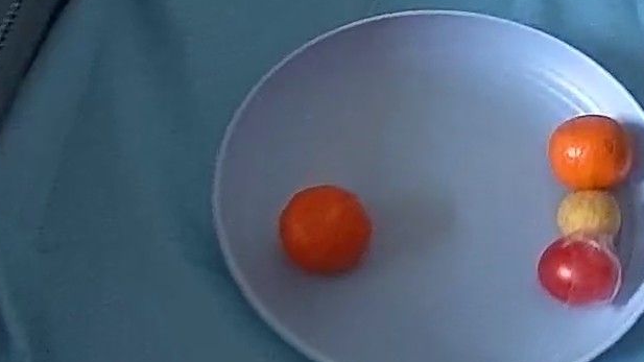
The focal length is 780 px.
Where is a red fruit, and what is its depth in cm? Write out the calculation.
Position in the image: (577, 271)
Endpoints: (538, 271), (620, 271)
Span in pixels = 620 − 538 = 82 px
Physical span ≈ 3.3 cm
Depth = focal length × physical span ÷ span in pixels = 780 × 3.3 ÷ 82 = 31.4 cm
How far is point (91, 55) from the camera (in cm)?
39.1
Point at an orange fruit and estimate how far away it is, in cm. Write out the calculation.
Position in the image: (323, 224)
Endpoints: (278, 229), (371, 229)
Span in pixels = 371 − 278 = 93 px
Physical span ≈ 3.8 cm
Depth = focal length × physical span ÷ span in pixels = 780 × 3.8 ÷ 93 = 31.9 cm
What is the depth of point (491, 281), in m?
0.32
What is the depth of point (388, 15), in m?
0.37
